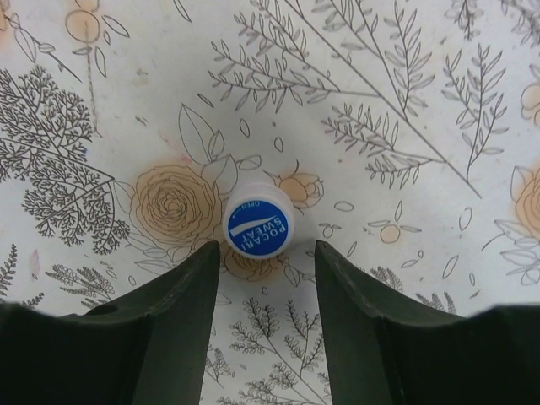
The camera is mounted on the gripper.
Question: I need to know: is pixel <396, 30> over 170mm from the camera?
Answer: No

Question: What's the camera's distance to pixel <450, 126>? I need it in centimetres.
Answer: Close to 13.3cm.

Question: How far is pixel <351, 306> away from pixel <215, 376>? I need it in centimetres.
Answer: It's about 13.4cm.

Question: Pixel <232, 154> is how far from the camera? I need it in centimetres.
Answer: Estimated at 14.0cm.

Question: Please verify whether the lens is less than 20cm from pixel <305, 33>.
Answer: Yes

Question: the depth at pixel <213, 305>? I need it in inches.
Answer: It's roughly 5.0in from the lens.

